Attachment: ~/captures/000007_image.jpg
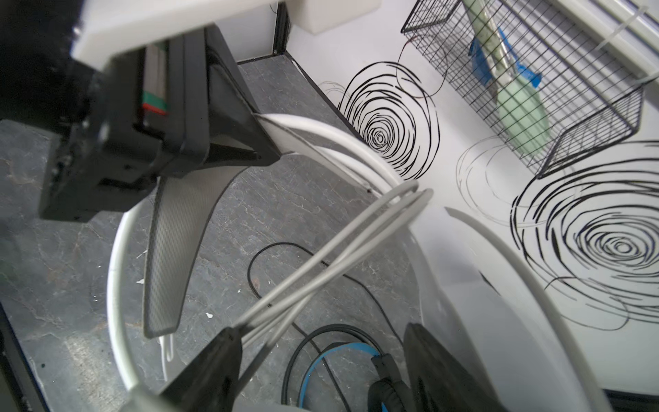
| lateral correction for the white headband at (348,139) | Right. |
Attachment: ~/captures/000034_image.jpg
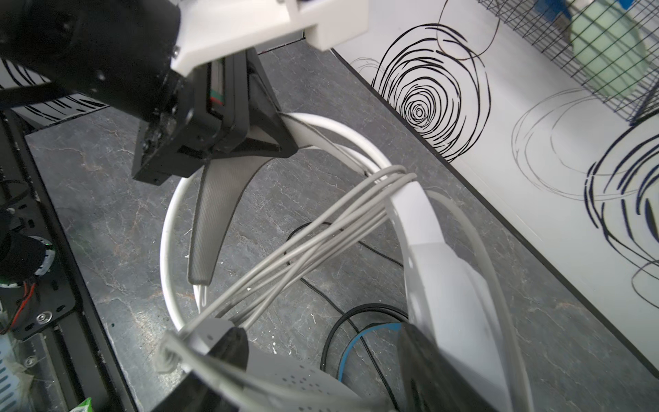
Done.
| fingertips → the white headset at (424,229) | 2.8 inches. |
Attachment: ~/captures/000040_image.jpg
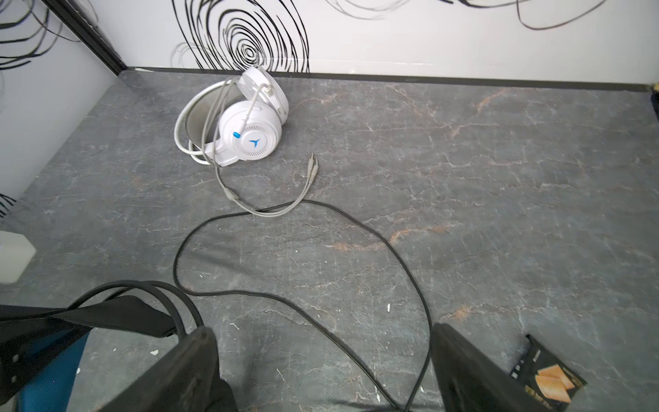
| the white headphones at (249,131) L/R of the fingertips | Left. |
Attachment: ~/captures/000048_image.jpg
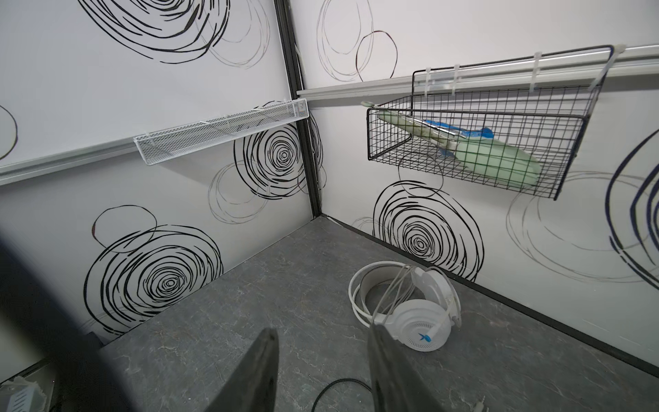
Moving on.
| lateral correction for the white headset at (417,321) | 6.5 inches right. |
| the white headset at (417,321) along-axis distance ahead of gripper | 7.9 inches. |
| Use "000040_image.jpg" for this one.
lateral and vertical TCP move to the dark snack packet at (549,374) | 9.0 inches right, then 6.2 inches down. |
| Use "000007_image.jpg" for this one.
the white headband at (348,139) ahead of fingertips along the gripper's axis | 2.5 inches. |
